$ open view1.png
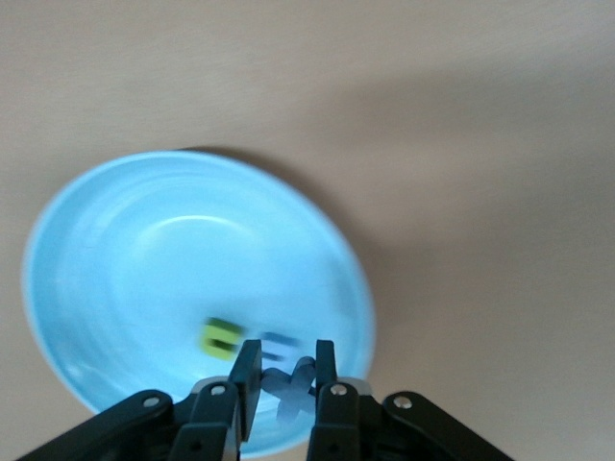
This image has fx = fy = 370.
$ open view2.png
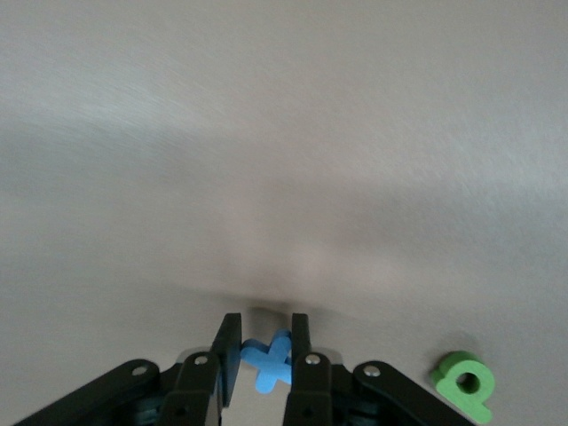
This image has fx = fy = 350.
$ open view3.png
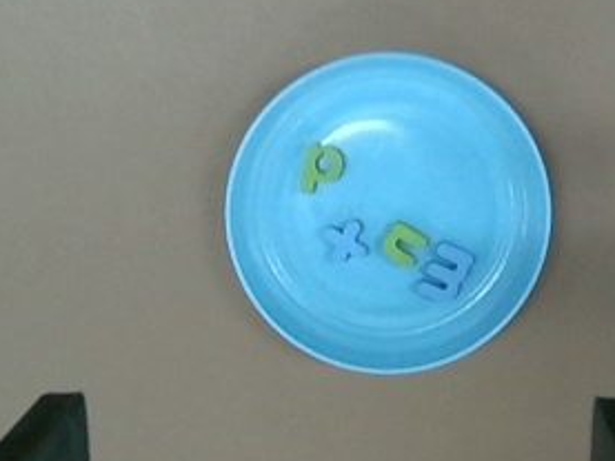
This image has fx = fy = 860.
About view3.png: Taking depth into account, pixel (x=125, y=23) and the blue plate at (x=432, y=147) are 20.9 centimetres apart.
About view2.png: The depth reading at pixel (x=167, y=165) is 15.9 centimetres.
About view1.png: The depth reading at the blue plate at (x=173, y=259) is 22.1 centimetres.
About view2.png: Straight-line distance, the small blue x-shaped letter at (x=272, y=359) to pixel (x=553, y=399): 14.1 centimetres.
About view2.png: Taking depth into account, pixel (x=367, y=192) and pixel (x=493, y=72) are 7.4 centimetres apart.
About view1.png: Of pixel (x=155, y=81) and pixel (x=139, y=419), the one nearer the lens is pixel (x=139, y=419).
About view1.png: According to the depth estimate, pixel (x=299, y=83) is 18.8 centimetres from the camera.
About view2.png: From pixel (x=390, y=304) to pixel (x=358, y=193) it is 5.6 centimetres.
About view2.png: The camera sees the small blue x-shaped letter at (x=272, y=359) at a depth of 14.6 centimetres.
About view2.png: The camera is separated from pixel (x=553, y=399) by 16.8 centimetres.
